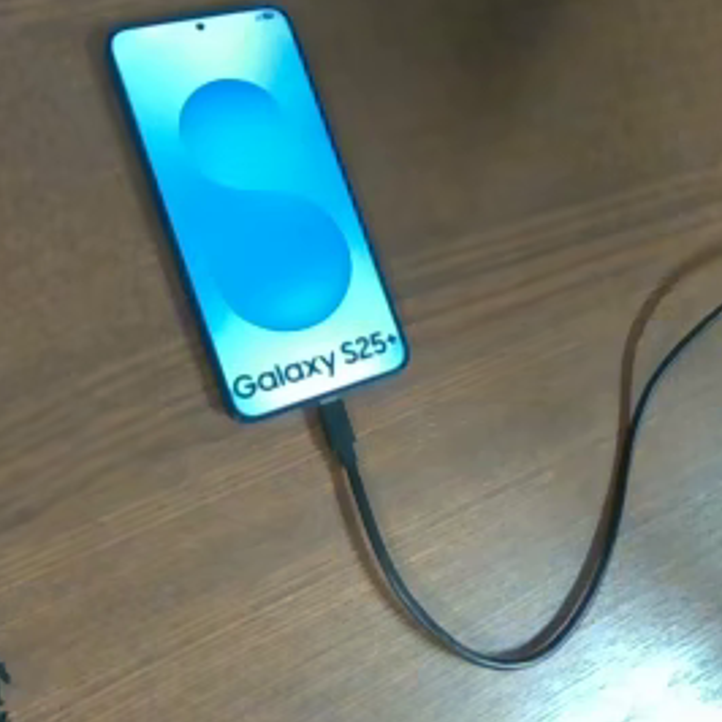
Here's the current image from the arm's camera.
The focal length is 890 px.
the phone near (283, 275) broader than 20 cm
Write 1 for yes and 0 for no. 0
